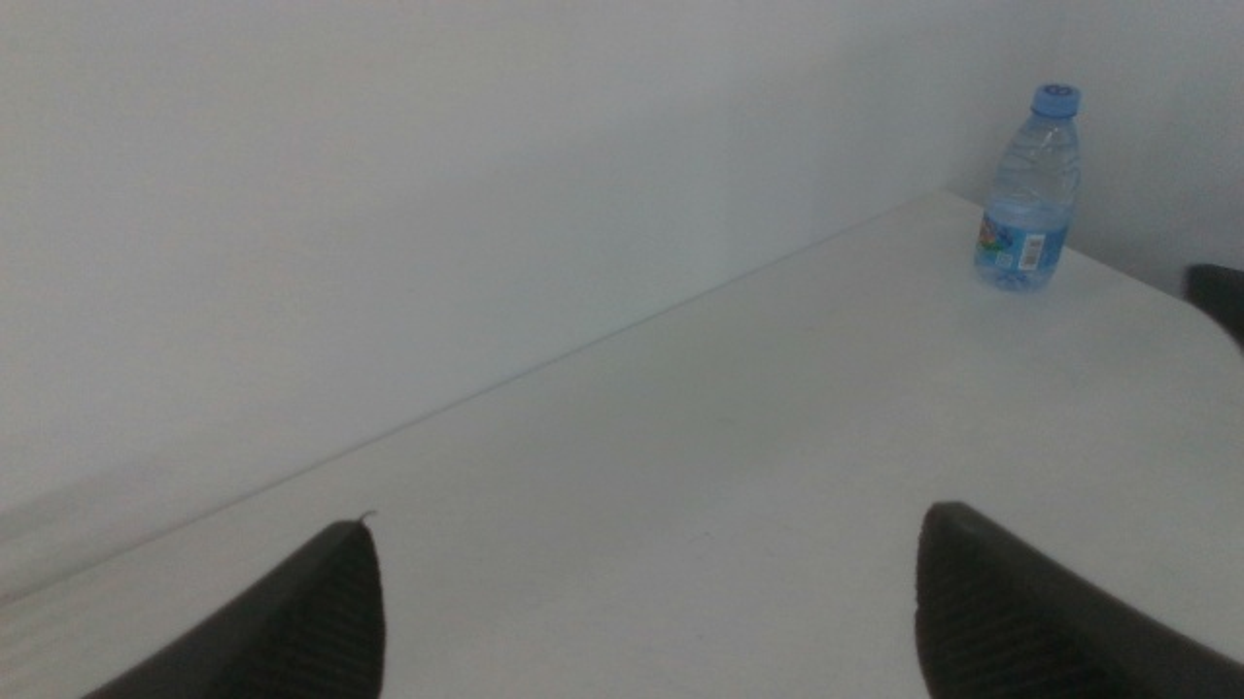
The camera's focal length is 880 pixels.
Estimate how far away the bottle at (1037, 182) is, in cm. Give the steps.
True size ≈ 15.9 cm
Edges: (1006, 287), (1066, 86)
Size in the image = √((1066 − 1006)² + (287 − 86)²) = 210 px
Distance = focal length × true size / size in the image = 880 × 15.9 / 210 = 66.6 cm
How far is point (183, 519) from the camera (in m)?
0.597
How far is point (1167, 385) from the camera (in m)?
0.631
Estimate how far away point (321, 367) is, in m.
0.592
